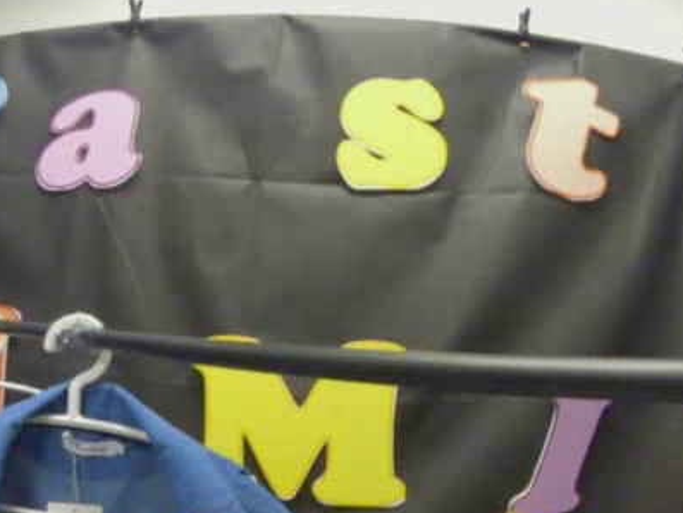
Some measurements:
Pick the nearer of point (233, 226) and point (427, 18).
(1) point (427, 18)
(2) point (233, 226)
2

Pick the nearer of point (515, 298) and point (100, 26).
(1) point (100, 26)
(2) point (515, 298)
2

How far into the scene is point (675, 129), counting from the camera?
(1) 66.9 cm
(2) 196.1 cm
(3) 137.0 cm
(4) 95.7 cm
4

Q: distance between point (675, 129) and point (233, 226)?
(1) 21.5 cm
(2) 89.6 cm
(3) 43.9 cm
2

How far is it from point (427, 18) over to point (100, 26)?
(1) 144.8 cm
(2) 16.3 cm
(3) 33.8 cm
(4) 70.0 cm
4

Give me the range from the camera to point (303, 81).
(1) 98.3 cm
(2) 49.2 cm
1

